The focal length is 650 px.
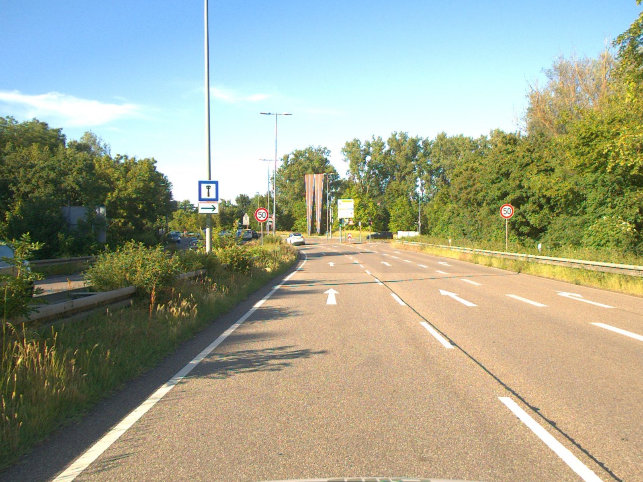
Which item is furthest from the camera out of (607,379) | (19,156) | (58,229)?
(19,156)

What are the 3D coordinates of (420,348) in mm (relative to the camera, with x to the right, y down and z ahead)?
(1429, 1476, 9283)

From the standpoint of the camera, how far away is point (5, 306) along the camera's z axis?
247 inches

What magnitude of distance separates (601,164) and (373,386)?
1114 inches

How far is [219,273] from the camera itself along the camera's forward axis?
55.8 ft

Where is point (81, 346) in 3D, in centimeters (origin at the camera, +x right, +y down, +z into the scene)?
(-258, 109, 710)

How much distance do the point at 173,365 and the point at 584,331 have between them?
6910 mm

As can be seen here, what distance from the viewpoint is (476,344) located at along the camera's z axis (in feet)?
31.5

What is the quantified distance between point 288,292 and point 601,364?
1136 centimetres

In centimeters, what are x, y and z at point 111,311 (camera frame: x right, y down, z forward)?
(-284, 91, 892)

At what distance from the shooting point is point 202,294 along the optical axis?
1327 centimetres

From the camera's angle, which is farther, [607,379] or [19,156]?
[19,156]

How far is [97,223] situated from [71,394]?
3814 centimetres

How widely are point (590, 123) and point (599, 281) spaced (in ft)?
50.8

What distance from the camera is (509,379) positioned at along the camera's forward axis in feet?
23.8

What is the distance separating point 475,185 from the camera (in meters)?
53.2

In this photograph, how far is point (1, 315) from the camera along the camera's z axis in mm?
6263

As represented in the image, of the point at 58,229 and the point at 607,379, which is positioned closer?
the point at 607,379

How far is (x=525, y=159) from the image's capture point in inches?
1814

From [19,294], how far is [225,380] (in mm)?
2242

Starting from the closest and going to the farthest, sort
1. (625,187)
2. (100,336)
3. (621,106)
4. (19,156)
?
1. (100,336)
2. (625,187)
3. (621,106)
4. (19,156)

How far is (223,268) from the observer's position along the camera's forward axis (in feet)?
58.1

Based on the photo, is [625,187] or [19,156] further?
[19,156]
